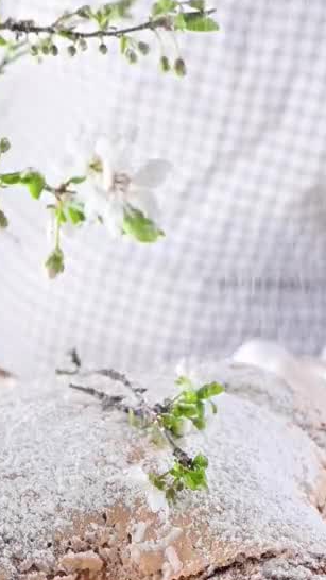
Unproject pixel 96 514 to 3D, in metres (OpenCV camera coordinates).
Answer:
(-0.03, 0.11, 0.60)

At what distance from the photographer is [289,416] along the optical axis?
735 mm

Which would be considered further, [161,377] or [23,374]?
[23,374]

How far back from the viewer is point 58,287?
1.38m

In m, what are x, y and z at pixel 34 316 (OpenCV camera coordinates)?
(-0.15, 0.03, 1.39)

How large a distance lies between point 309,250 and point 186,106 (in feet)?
0.70

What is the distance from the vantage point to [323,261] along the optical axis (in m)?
1.36

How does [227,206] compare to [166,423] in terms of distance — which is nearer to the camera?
[166,423]

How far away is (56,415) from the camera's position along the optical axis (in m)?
0.66

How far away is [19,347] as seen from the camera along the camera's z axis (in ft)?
4.61

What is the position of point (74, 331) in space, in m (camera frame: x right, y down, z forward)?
(-0.10, 0.05, 1.38)

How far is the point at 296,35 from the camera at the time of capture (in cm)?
131

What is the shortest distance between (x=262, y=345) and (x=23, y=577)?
1.42 feet

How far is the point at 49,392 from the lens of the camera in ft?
2.30

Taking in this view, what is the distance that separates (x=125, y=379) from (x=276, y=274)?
0.68 metres

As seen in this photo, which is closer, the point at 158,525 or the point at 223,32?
the point at 158,525

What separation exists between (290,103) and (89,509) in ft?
2.63

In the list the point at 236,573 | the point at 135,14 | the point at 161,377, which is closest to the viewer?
the point at 236,573

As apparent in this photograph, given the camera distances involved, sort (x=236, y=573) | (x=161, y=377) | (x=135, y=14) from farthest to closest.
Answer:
1. (x=135, y=14)
2. (x=161, y=377)
3. (x=236, y=573)

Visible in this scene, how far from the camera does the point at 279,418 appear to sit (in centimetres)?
72

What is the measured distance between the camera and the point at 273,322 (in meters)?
1.36

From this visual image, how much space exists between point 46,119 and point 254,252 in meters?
0.28

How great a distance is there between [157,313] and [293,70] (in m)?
0.31
